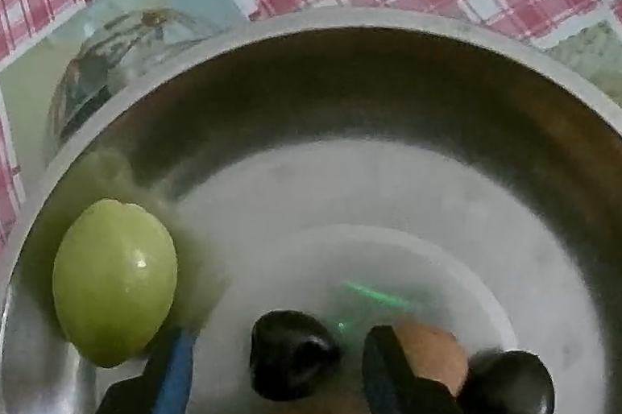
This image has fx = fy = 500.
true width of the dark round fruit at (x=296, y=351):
26 mm
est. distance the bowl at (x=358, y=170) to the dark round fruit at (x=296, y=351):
61 mm
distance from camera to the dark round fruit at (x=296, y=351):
133 mm
